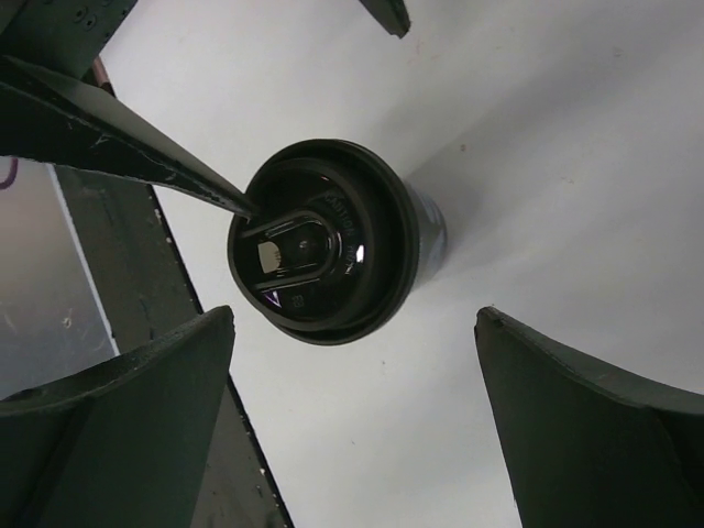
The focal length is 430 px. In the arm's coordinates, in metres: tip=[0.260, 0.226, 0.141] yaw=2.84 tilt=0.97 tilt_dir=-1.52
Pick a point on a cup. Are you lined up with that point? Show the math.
Cup: pixel (326, 242)
Going straight down, the gripper lands at: (386, 308)
Offset right in the picture ≈ -0.021 m
Offset up in the picture ≈ 0.027 m
Picture right, in the arm's axes = (cos(yaw), sin(yaw)) = (cos(2.84), sin(2.84)) = (-0.955, 0.297)
Picture up, in the arm's axes = (-sin(yaw), cos(yaw)) = (-0.297, -0.955)
Move = offset right × picture right + offset up × picture up = -0.021 × (-0.955, 0.297) + 0.027 × (-0.297, -0.955) = (0.012, -0.032) m
New position = tip + move = (0.260, 0.226) + (0.012, -0.032) = (0.272, 0.194) m
Length of the move = √(0.012² + (-0.032)²) = 0.034 m
Lined up (within 0.02 m)? 0.034 ≥ 0.02, so no
